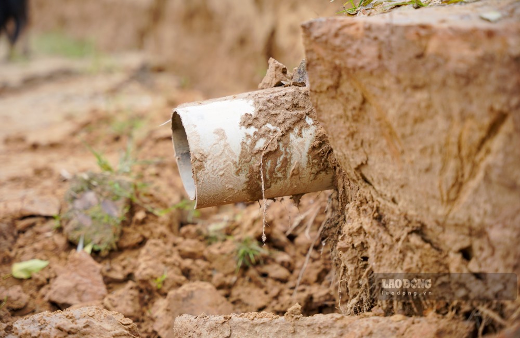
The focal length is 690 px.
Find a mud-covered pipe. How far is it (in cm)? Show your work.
Pixel: (251, 147)
Endpoints: (174, 150), (327, 144)
Size in the image = sqrt((327 - 174)^2 + (150 - 144)^2) = 153 px
True size: about 16.0 cm
Depth = focal length * true size / size in the image = 690 * 16.0 / 153 = 72.2 cm
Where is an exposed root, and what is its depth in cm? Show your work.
Pixel: (314, 243)
Endpoints: (293, 297), (332, 194)
Size in the image = sqrt((332 - 293)^2 + (297 - 194)^2) = 110 px
True size: about 12.8 cm
Depth = focal length * true size / size in the image = 690 * 12.8 / 110 = 80.3 cm
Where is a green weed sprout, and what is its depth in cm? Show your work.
Pixel: (248, 253)
Endpoints: (236, 272), (257, 241)
Size in the image = sqrt((257 - 236)^2 + (272 - 241)^2) = 37 px
True size: about 5.0 cm
Depth = focal length * true size / size in the image = 690 * 5.0 / 37 = 93.2 cm
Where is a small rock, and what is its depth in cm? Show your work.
Pixel: (97, 210)
Endpoints: (89, 243), (105, 173)
Size in the image = sqrt((105 - 89)^2 + (243 - 173)^2) = 72 px
True size: about 9.8 cm
Depth = focal length * true size / size in the image = 690 * 9.8 / 72 = 93.9 cm
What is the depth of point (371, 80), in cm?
61.2
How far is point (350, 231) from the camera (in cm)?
67.5
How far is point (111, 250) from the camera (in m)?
0.919
